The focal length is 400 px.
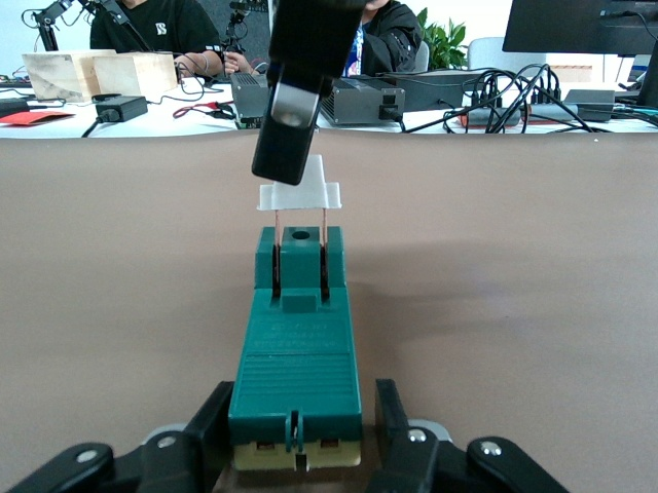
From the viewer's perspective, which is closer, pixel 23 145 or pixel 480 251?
pixel 480 251

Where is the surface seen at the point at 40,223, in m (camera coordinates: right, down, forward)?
(-0.233, -0.022, 0.315)

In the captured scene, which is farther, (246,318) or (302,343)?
(246,318)

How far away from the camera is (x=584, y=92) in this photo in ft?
2.438

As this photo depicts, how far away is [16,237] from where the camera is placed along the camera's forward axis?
0.293 meters

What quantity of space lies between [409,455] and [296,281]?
0.089 metres

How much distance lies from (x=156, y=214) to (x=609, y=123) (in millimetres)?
740

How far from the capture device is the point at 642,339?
0.194m

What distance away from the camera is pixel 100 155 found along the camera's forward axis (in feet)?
1.599

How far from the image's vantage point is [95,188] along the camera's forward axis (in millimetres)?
384

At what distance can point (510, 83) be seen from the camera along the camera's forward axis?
2.068 ft

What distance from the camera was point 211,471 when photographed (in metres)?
0.126

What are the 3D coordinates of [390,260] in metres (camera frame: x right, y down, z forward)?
(0.038, 0.006, 0.263)

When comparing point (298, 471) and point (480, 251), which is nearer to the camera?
point (298, 471)

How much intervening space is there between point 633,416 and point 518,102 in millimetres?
592

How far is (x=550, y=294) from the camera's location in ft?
0.747

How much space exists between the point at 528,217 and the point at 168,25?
1900 mm

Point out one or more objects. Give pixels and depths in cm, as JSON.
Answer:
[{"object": "switch", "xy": [297, 359], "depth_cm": 14.1}]
